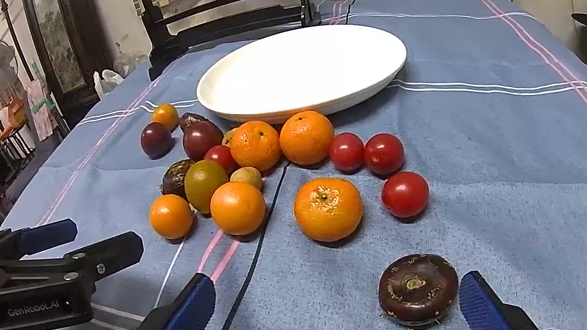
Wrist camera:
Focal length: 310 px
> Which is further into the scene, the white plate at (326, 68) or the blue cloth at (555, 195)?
The white plate.
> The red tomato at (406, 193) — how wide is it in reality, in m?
0.031 meters.
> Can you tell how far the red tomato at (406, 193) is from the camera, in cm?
18.7 centimeters.
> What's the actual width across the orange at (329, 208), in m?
0.043 meters.
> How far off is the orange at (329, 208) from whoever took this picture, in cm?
18.1 centimeters.
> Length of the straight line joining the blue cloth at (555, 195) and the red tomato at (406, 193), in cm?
11.6 centimeters.
